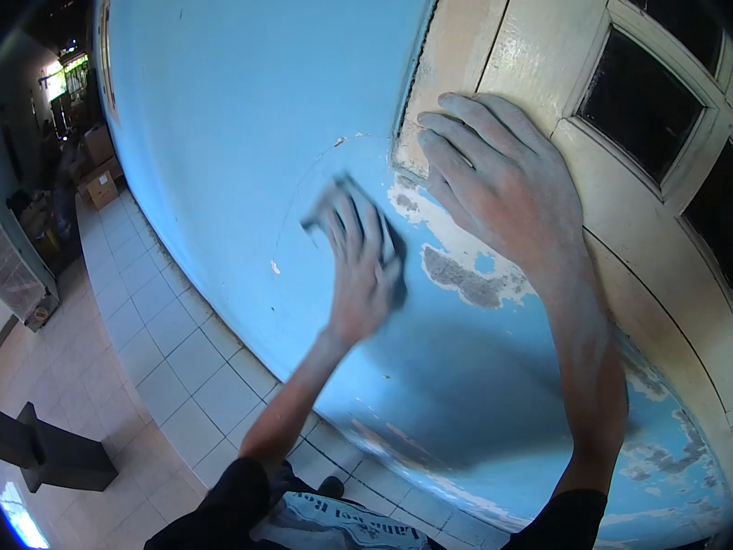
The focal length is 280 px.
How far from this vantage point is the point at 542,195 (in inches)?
5.40

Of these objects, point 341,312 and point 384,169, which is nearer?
point 384,169

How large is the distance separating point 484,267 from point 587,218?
10.7 centimetres

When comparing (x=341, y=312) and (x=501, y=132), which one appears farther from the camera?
(x=341, y=312)

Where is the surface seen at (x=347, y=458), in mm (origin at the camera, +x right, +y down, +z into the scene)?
(-101, 930, 1207)

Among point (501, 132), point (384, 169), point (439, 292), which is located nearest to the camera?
point (501, 132)

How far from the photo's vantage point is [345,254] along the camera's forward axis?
32.6 cm

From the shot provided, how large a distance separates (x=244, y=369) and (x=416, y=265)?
1.429 metres

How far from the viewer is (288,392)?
12.28 inches

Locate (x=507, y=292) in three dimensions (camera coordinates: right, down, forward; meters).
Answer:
(0.131, 0.016, 0.239)

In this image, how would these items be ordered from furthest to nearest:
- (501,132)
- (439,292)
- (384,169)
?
(439,292), (384,169), (501,132)

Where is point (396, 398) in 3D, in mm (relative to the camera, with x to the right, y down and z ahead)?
(63, 266, 562)

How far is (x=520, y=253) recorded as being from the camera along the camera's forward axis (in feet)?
0.538

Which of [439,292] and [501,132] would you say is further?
[439,292]

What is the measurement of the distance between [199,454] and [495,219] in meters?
1.731

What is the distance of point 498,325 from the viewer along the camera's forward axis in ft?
0.889

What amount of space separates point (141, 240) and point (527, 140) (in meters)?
2.597

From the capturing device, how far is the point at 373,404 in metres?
0.683

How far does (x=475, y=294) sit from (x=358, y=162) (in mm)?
174

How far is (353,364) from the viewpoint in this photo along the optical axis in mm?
586

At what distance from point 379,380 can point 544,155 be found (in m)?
0.517

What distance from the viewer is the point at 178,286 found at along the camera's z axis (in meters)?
1.627

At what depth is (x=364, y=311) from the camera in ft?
1.027
